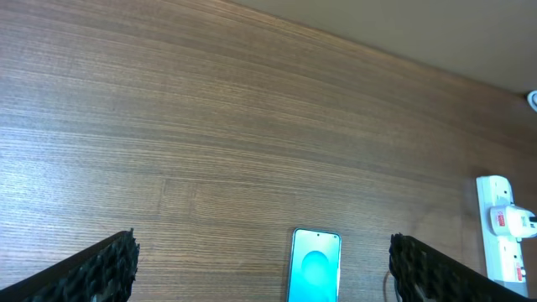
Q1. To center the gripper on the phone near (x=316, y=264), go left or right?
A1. right

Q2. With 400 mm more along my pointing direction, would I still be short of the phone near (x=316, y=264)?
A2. no

